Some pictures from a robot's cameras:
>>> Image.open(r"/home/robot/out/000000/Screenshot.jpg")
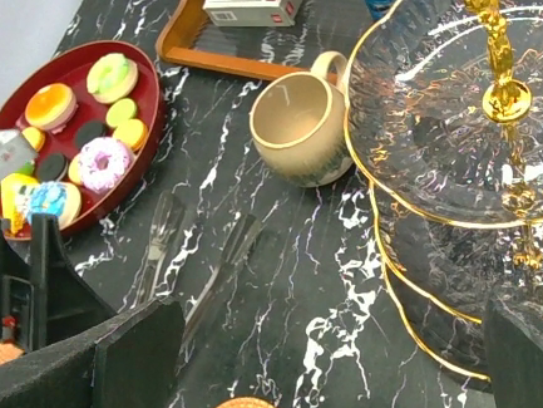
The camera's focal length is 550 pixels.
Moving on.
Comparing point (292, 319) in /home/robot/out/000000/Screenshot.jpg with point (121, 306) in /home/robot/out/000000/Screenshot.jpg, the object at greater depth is point (121, 306) in /home/robot/out/000000/Screenshot.jpg.
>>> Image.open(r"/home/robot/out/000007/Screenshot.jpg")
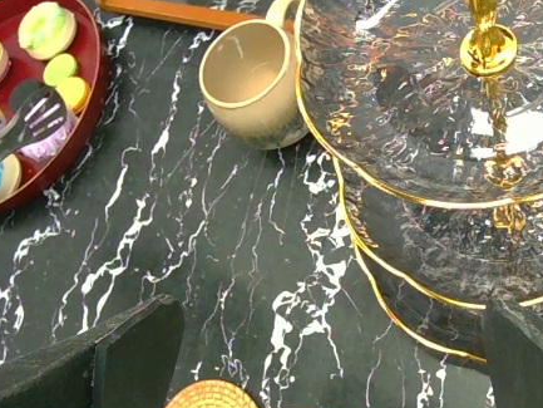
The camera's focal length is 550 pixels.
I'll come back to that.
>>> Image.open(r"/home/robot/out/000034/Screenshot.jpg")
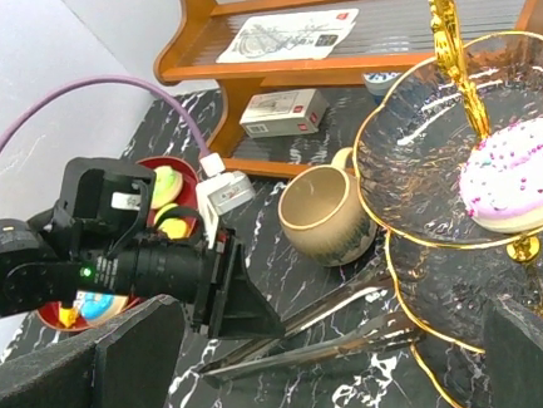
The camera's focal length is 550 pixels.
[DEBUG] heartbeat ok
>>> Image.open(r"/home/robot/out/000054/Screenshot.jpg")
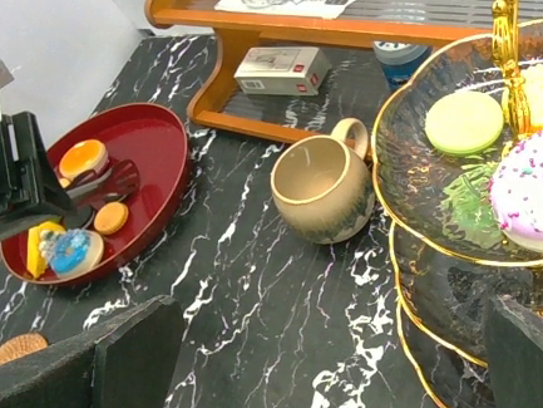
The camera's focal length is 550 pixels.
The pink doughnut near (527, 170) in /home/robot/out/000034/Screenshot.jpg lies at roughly 245 mm from the camera.
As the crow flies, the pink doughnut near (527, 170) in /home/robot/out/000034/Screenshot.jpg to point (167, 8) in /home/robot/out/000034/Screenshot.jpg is 799 mm.
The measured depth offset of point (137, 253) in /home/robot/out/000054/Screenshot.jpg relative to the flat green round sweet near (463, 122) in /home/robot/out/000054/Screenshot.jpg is 407 mm.
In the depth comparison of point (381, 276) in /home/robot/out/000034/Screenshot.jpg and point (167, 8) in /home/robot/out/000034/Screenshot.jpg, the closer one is point (381, 276) in /home/robot/out/000034/Screenshot.jpg.
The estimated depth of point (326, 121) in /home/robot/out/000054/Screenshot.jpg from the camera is 697 mm.
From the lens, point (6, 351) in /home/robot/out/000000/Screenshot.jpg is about 659 mm away.
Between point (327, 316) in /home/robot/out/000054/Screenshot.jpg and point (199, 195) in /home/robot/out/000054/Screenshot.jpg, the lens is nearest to point (327, 316) in /home/robot/out/000054/Screenshot.jpg.
